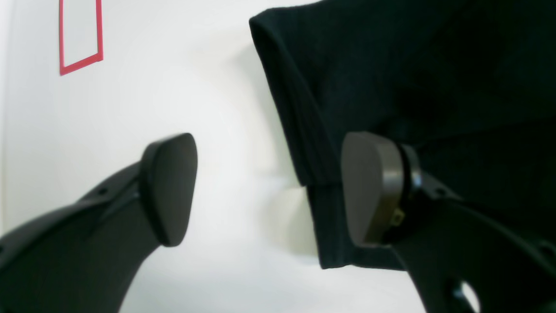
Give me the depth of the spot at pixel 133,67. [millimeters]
294 millimeters
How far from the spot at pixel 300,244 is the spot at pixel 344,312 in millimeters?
52 millimeters
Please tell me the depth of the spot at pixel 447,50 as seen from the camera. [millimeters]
158 millimeters
